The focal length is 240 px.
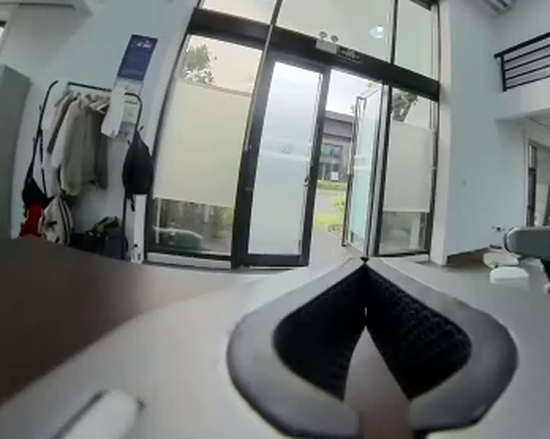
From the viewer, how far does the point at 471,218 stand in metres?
2.70

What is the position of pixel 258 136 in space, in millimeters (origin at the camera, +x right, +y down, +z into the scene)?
(-202, -844, 2477)

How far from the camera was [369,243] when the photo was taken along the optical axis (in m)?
2.80

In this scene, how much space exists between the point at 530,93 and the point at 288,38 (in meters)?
3.59

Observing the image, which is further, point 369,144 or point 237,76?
point 369,144

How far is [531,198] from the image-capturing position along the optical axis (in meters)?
3.10

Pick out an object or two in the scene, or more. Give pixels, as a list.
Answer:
- coat rack (79,161)

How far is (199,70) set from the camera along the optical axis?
231.4cm

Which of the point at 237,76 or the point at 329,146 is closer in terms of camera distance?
the point at 237,76

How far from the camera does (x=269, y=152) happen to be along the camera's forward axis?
8.361 ft

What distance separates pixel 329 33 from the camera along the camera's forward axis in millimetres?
2230

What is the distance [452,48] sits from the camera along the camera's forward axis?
84.50 inches

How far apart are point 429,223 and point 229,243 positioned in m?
2.57

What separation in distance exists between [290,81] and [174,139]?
1.37 meters

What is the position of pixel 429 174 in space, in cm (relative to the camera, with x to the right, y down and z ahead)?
(207.1, -53.0, 278.5)

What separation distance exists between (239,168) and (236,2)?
192.0 centimetres

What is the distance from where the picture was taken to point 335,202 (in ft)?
10.72
